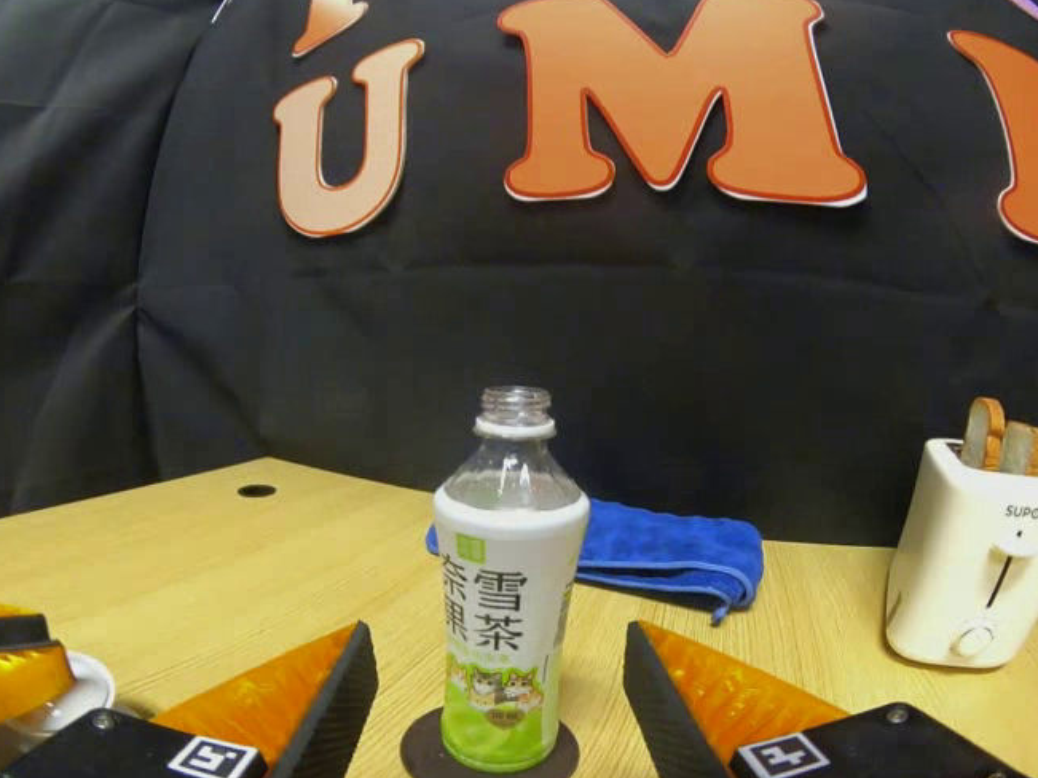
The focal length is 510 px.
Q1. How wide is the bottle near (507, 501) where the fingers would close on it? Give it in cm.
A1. Best guess: 4.3 centimetres.

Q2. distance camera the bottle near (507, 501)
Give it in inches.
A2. 6.0 inches from the camera.

